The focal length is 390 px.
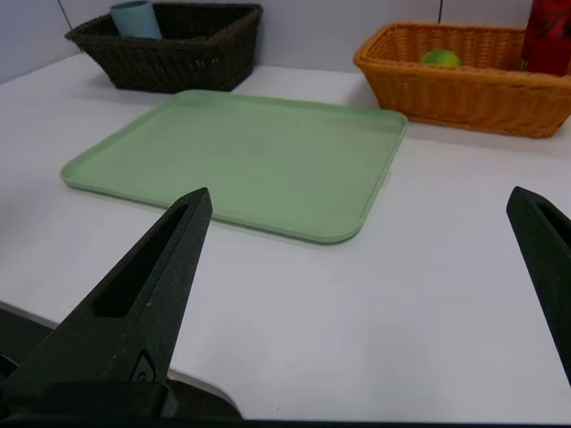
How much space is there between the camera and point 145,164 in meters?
0.499

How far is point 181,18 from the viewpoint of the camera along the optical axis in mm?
742

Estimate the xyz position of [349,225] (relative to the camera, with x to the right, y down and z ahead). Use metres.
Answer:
(0.063, 0.011, 0.370)

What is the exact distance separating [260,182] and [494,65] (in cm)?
39.6

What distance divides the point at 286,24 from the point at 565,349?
0.698 m

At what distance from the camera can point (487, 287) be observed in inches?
11.56

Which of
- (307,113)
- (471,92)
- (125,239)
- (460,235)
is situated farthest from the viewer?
(307,113)

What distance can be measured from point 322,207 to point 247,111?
259 mm

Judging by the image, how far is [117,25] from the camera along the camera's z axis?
702 mm

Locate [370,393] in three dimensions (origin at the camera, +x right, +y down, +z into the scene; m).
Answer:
(0.055, 0.117, 0.245)

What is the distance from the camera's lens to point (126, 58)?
25.37 inches

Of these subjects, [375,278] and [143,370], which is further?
[375,278]

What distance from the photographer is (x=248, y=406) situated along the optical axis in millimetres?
251

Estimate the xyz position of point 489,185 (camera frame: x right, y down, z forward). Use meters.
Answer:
(0.218, -0.031, 0.393)

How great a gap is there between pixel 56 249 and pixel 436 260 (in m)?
0.361

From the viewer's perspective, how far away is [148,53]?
0.612m

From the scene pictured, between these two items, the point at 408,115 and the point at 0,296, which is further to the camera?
the point at 408,115

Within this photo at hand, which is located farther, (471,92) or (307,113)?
(307,113)

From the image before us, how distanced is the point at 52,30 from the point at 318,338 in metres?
0.937

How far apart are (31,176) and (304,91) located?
1.307 feet

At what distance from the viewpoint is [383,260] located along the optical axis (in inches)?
13.06

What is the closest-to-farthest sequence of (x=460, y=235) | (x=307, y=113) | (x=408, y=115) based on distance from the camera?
1. (x=460, y=235)
2. (x=408, y=115)
3. (x=307, y=113)

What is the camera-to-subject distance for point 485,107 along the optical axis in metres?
0.447
